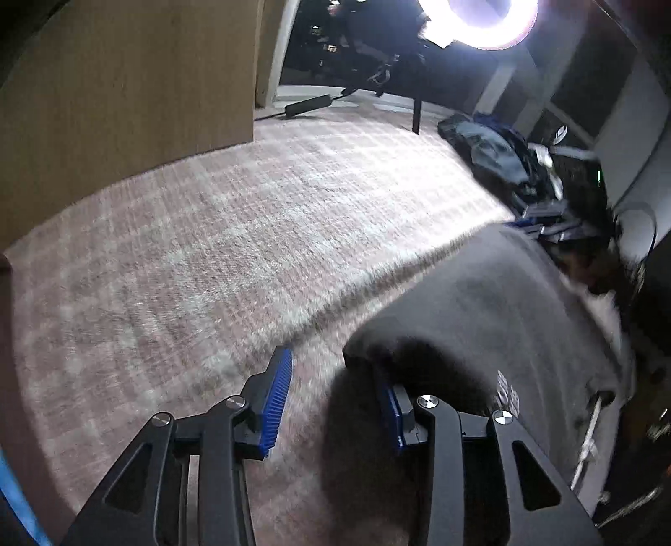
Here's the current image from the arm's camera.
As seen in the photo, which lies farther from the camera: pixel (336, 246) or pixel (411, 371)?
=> pixel (336, 246)
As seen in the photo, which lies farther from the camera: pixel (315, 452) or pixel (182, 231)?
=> pixel (182, 231)
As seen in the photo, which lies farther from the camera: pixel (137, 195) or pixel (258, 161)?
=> pixel (258, 161)
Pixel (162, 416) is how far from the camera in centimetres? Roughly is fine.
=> 6
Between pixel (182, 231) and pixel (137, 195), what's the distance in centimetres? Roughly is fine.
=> 7
